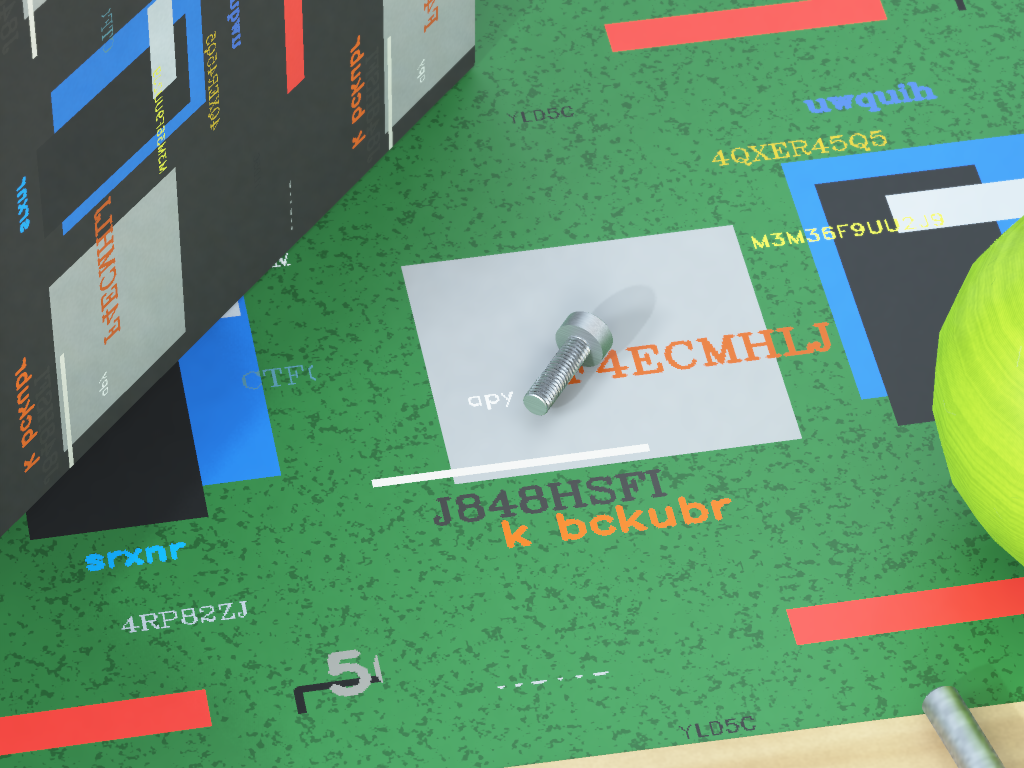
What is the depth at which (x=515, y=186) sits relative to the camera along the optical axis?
82.1 cm

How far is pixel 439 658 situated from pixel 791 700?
59 mm

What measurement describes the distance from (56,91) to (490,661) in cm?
12.0

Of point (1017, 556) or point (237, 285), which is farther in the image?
point (237, 285)

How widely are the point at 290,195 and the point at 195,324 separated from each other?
3.1cm

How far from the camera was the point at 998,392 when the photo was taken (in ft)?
2.35

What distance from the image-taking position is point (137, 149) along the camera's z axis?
743mm

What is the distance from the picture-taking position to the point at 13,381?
2.424ft

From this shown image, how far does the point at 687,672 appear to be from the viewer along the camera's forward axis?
0.74m

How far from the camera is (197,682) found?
736mm

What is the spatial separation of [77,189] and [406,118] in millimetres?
111

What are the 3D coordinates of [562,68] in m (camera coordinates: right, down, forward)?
(0.010, -0.060, 0.845)

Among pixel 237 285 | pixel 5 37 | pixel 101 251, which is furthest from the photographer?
pixel 237 285

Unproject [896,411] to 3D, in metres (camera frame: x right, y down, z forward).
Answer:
(0.068, 0.005, 0.781)

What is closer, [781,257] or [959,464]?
[959,464]

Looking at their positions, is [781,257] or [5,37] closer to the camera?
[5,37]

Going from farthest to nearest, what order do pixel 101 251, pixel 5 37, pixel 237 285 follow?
1. pixel 237 285
2. pixel 101 251
3. pixel 5 37

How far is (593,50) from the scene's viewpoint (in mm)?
848

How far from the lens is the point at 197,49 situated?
2.450ft

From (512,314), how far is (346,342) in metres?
0.03

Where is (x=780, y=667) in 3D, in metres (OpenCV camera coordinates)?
(0.045, 0.047, 0.739)

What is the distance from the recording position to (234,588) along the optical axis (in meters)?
0.75

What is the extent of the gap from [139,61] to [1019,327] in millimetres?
151
